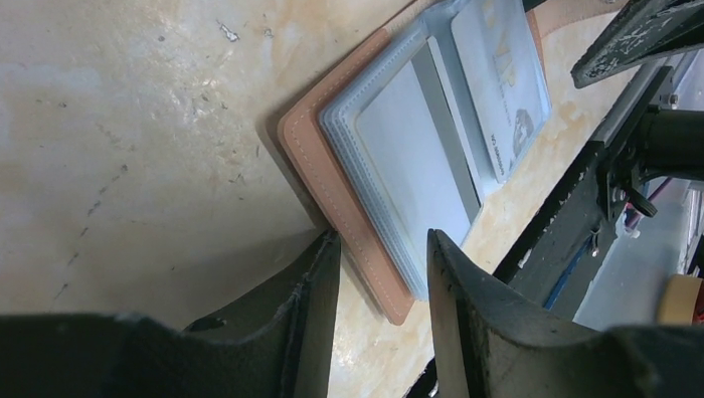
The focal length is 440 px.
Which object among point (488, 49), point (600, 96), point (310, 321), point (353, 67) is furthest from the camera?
point (600, 96)

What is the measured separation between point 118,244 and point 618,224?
42.2 cm

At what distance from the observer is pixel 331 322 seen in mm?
125

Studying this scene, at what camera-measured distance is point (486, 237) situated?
9.21 inches

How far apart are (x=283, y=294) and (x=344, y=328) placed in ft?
0.280

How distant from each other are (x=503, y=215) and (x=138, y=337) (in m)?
0.232

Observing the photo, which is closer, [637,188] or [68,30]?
[68,30]

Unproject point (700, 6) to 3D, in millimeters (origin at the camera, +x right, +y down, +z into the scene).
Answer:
(126, -70, 145)

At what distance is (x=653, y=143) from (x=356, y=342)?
1.124 feet

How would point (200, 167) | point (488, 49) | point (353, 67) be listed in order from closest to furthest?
point (200, 167)
point (353, 67)
point (488, 49)

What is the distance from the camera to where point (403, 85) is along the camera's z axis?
5.69 inches

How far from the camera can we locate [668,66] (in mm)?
426

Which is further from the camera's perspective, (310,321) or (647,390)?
(310,321)

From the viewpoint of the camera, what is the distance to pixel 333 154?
0.139 m

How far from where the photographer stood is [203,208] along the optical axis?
0.120 meters

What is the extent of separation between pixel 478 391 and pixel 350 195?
0.293 ft

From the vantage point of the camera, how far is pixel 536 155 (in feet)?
0.847

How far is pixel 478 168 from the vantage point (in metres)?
0.192

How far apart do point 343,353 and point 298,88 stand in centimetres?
10.3

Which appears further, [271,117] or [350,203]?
[350,203]

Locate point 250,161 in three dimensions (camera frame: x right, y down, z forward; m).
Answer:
(-0.029, -0.011, 0.127)

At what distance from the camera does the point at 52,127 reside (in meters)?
0.094

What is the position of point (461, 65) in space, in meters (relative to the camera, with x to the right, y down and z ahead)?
(0.043, -0.052, 0.166)
